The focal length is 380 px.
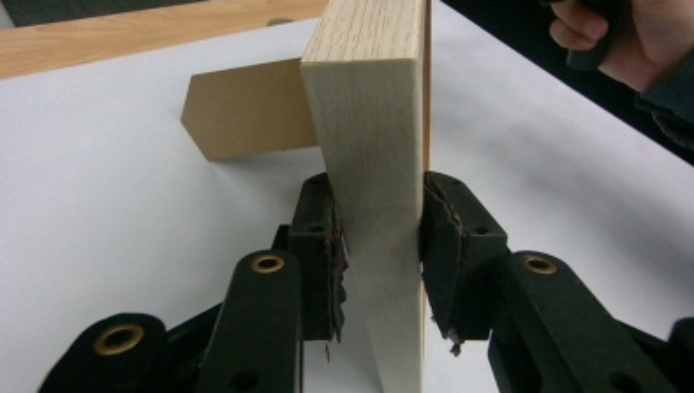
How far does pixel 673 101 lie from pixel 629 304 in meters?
0.151

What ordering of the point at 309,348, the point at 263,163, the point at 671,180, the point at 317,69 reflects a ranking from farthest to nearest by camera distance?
the point at 671,180 → the point at 263,163 → the point at 309,348 → the point at 317,69

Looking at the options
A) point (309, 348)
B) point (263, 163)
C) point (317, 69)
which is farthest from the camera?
point (263, 163)

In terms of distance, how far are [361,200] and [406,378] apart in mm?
120

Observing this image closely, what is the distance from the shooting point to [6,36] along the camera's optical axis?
13.06 inches

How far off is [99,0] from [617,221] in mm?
1727

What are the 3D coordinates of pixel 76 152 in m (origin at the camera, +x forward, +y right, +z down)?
(0.254, -0.183, -0.030)

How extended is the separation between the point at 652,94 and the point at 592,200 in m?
0.122

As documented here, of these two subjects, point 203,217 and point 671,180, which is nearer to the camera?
point 203,217

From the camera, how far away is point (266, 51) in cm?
38.1

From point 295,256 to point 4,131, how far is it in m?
0.285

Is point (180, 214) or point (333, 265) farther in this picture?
point (180, 214)

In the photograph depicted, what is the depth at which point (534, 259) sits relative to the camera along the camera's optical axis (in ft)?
0.235

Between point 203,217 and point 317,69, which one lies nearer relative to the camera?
point 317,69

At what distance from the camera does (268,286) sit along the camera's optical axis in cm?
6.5

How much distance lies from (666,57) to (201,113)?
1.034ft

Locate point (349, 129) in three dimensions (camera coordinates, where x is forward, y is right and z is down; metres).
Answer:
(0.077, 0.001, -0.014)

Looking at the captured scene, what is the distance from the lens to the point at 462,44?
495 mm

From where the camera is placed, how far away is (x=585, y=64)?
0.918ft

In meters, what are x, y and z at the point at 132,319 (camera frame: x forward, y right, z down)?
(0.060, -0.034, 0.020)

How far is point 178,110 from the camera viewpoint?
11.89 inches

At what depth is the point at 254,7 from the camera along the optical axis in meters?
0.464

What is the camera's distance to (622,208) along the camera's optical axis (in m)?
0.364
